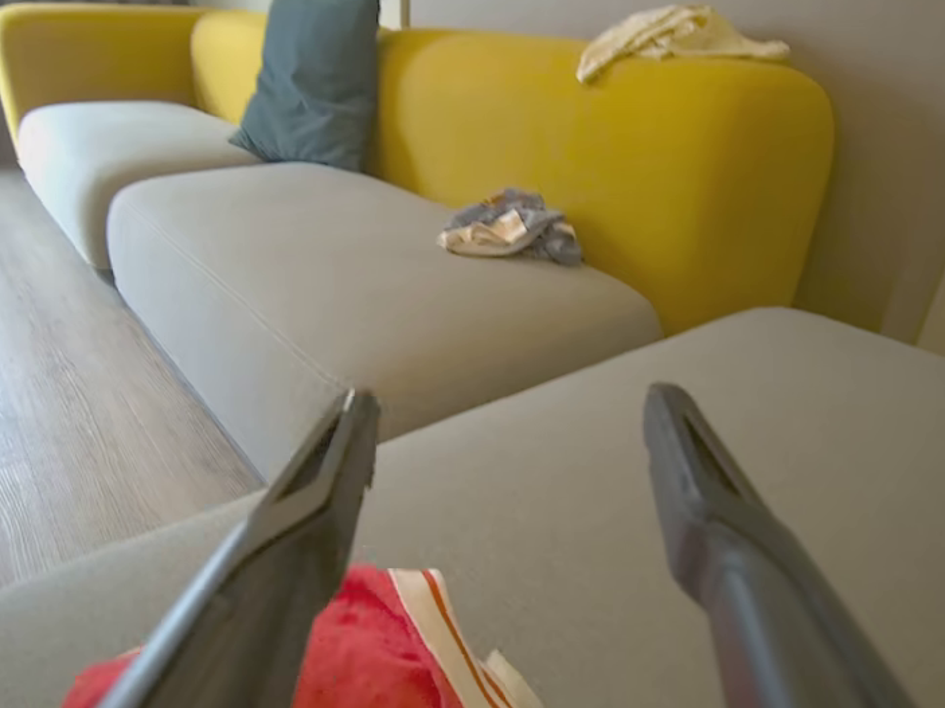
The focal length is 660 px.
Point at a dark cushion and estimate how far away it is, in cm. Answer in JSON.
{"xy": [317, 86], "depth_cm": 140.5}
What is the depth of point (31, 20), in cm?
202.2
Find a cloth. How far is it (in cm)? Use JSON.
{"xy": [502, 227], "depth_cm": 96.5}
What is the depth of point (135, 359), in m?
1.35
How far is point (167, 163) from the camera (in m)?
1.48
